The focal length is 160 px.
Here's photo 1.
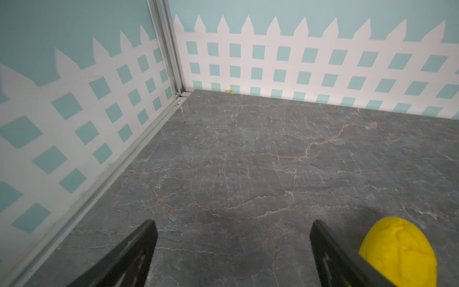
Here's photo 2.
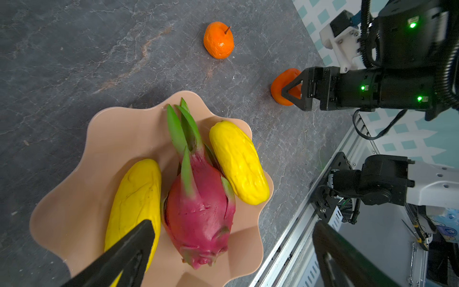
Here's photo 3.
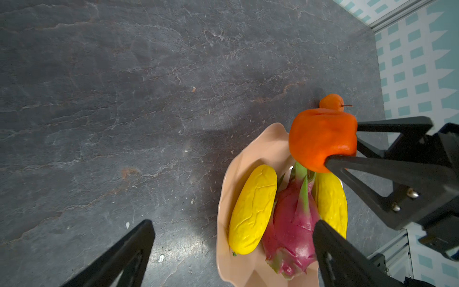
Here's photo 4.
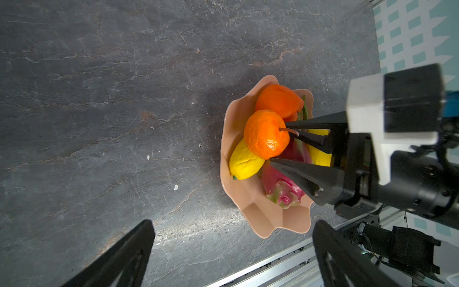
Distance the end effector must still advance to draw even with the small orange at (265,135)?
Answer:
12.0 cm
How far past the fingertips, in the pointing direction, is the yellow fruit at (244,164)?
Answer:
13.4 cm
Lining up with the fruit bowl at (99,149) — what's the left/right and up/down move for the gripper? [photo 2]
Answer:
left 14.2 cm, then up 0.0 cm
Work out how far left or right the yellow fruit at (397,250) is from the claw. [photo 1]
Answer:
right 15.0 cm
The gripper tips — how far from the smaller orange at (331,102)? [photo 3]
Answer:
39.0 cm
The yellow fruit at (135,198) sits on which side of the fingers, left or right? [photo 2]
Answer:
left
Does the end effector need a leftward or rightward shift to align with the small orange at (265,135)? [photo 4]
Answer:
right
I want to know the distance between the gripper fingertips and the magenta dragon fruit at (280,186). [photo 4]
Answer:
17.4 cm
